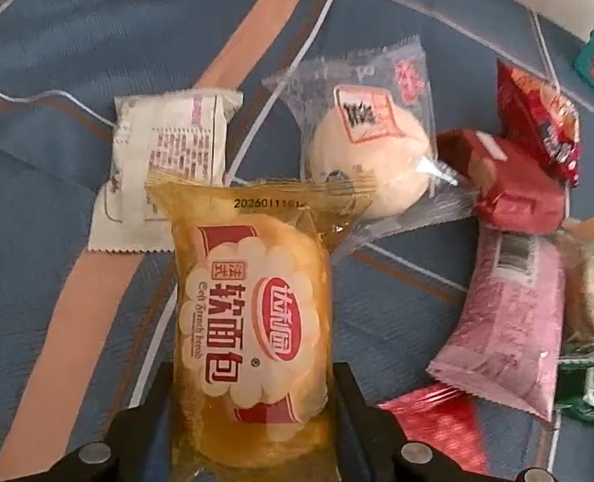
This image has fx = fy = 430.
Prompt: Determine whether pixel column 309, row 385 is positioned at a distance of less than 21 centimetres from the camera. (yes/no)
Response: Yes

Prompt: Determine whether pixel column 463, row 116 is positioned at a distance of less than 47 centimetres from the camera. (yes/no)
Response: Yes

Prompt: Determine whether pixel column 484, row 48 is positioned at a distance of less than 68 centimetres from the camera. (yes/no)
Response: Yes

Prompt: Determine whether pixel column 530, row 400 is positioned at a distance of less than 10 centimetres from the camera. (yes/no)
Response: No

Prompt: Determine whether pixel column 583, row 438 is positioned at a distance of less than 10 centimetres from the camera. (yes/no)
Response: No

